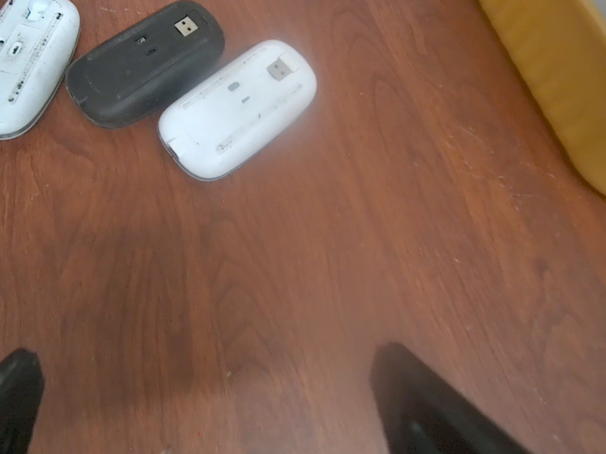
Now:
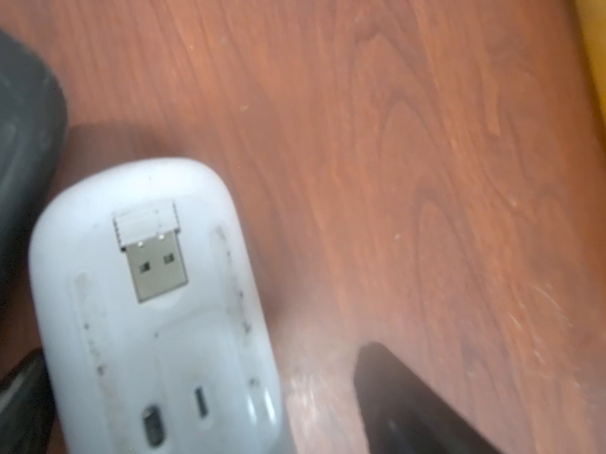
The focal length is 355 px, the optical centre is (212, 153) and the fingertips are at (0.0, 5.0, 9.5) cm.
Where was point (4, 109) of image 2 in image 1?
[208, 29]
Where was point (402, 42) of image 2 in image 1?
[360, 15]
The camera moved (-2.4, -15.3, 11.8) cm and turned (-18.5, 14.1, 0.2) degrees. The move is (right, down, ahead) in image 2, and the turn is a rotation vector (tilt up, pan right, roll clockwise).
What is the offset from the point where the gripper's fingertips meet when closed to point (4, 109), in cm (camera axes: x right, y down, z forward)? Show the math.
Match in image 1: (208, 29)
Lens distortion: small, but non-square pixels can throw off triangulation
Depth ≈ 8.0 cm
Right of the camera = (x - centre x) * depth / focal length = (4 - 212) * 8.0 / 355 = -4.7 cm
Down from the camera = (y - centre y) * depth / focal length = (109 - 153) * 8.0 / 355 = -1.0 cm
From the fingertips = (right, down, depth) - fingertips = (-4.7, -1.0, 8.0) - (0.0, 5.0, 9.5) = (-4.7, -6.0, -1.5) cm
Between the fingers? no
